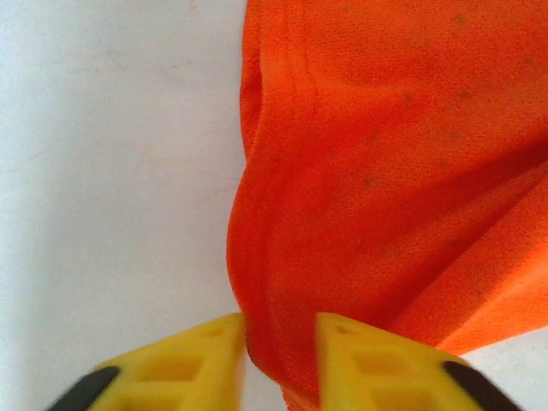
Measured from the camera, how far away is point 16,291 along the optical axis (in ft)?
0.467

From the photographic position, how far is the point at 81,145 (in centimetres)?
13.1

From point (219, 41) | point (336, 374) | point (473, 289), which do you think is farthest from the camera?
point (219, 41)

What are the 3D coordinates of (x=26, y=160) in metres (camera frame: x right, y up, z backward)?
(-0.101, 0.018, -0.135)

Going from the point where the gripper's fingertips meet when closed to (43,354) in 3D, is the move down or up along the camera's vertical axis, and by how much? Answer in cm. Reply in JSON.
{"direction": "down", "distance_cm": 3.0}

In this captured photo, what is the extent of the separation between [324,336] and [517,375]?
94 millimetres

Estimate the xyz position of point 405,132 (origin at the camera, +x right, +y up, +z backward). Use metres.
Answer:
(0.042, 0.023, -0.107)

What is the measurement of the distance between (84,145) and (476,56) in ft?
0.468

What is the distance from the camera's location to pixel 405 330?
0.339 feet

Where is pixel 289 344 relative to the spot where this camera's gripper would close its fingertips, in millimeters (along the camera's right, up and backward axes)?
(3, -11, -16)

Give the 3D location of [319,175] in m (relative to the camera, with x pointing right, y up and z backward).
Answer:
(0.015, 0.009, -0.110)

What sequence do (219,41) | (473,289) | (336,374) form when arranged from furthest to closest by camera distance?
1. (219,41)
2. (473,289)
3. (336,374)

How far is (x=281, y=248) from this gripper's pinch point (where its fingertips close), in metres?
0.028

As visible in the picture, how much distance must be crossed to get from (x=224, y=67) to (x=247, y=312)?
0.280 feet

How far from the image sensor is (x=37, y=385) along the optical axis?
147mm

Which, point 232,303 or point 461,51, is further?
point 232,303

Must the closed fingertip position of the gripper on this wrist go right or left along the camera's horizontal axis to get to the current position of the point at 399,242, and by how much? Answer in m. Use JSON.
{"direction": "right", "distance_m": 0.039}

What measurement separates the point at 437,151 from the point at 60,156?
0.139 metres

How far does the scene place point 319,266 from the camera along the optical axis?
4.39 inches

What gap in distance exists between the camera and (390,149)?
0.353 feet

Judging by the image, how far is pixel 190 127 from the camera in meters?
0.125

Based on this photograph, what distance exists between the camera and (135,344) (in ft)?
0.454

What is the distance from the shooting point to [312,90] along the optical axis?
0.346 ft

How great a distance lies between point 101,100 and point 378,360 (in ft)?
0.421

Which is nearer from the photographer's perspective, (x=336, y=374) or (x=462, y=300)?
(x=336, y=374)

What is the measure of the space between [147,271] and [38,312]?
54 mm
